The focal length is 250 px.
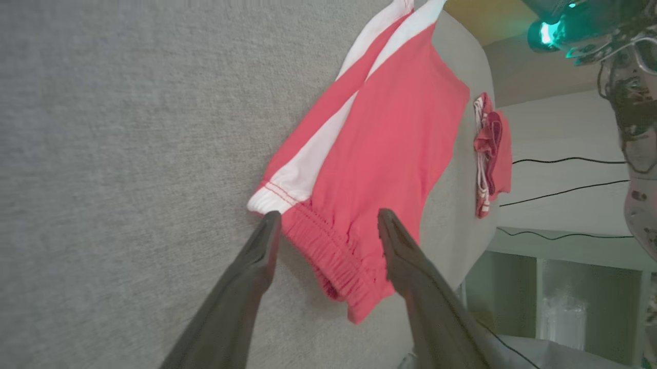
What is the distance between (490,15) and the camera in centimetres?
57.7

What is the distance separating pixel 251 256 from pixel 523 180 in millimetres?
1199

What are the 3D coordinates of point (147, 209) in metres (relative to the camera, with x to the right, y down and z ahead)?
(-0.078, 0.006, 0.105)

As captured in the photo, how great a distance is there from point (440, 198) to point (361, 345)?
189 millimetres

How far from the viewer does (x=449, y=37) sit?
0.336 m

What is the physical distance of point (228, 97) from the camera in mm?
128

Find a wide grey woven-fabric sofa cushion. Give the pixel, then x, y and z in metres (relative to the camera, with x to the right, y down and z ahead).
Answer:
(103,154), at (-0.089, -0.016, 0.095)

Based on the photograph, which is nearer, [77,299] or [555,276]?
[77,299]

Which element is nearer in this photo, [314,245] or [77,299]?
[77,299]

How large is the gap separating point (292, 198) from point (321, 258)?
3.9 cm

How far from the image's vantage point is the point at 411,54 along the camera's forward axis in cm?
22.7

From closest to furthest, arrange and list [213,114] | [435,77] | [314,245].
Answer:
[213,114], [314,245], [435,77]

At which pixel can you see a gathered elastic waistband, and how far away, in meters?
(334, 254), 0.151 meters

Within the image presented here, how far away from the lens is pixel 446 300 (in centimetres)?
6.5

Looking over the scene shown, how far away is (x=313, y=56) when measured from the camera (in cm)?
16.6

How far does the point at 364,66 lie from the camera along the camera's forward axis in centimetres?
19.2

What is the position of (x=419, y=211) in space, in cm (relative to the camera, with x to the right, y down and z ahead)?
(9.4, 1.6, 26.1)

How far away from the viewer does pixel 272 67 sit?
14.5 cm
